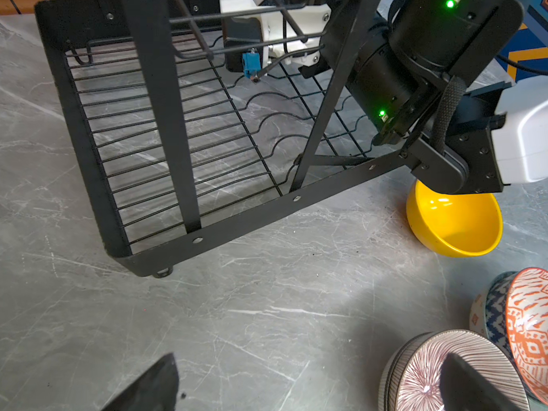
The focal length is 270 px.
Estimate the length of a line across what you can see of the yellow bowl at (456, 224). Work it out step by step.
Actual span ≈ 11.1 cm
Edges: (407, 214), (502, 230)
Span in the image = sqrt((502 - 407)^2 + (230 - 214)^2) = 96 px
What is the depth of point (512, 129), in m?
0.186
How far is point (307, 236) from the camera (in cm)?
31.3
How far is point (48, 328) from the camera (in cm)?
22.5
